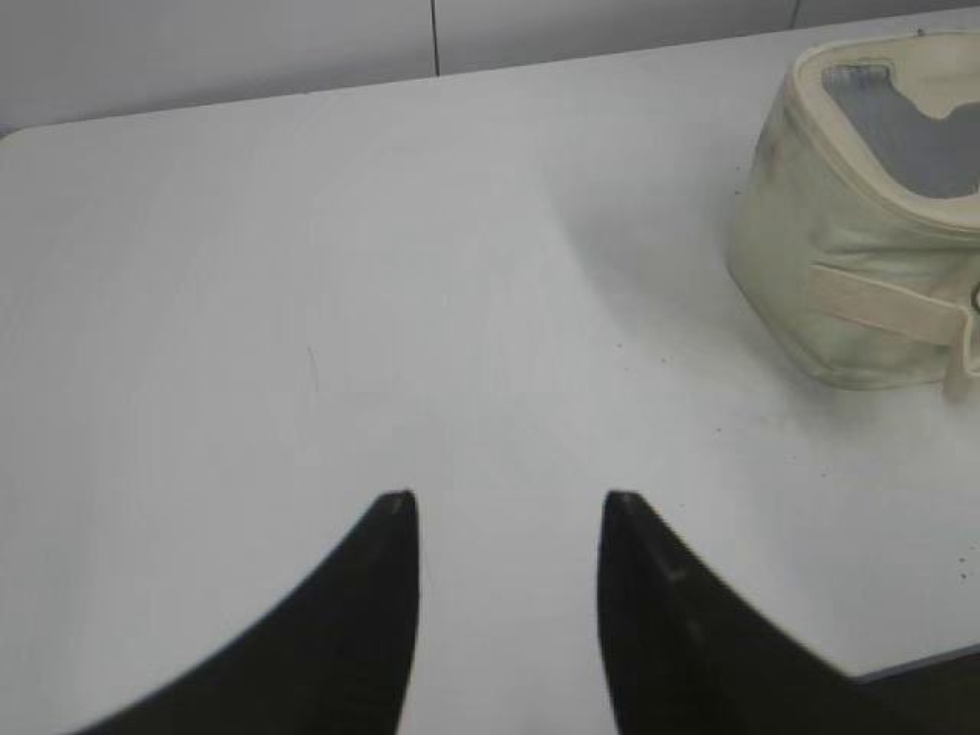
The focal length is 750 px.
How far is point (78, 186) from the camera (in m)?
0.587
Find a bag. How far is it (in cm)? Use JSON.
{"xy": [858, 215], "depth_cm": 35.2}
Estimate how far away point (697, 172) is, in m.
0.578
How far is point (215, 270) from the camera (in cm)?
51.6
